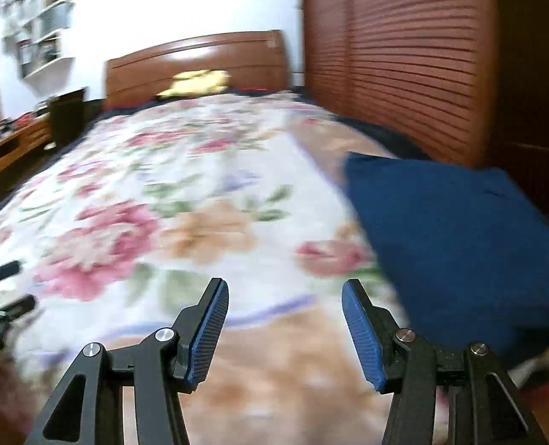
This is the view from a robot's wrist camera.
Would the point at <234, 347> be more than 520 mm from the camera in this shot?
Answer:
no
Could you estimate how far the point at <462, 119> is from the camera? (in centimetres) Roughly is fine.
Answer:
Roughly 41 cm from the viewpoint.
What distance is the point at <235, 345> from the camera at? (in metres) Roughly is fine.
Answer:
About 0.22 m.
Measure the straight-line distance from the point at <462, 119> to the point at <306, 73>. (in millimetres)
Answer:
They're about 1294 mm apart.
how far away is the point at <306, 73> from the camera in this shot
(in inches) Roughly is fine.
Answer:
The depth is 58 in.
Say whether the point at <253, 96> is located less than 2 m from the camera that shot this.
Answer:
yes
